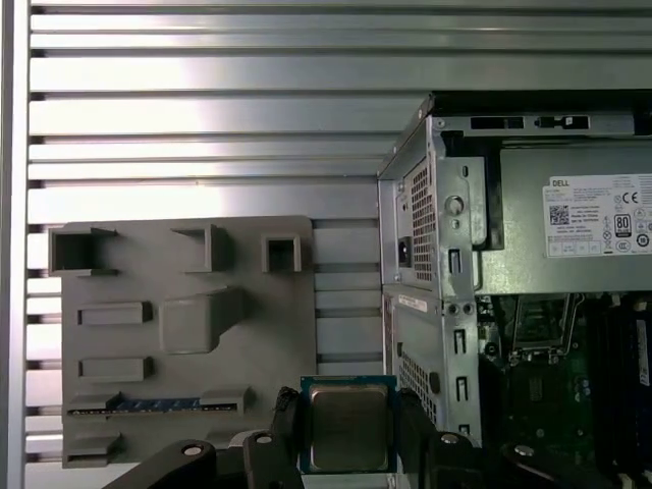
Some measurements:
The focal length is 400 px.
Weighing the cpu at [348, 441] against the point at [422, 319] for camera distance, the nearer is the cpu at [348, 441].
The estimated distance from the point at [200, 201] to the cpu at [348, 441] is 26.9 centimetres.
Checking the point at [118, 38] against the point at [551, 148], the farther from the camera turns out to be the point at [118, 38].
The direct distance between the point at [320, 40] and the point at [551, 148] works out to 24.7 centimetres.
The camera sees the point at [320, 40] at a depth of 37.0 centimetres.
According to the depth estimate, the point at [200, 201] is 35.9 centimetres from the camera.
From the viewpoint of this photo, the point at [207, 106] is 36.4 centimetres away.
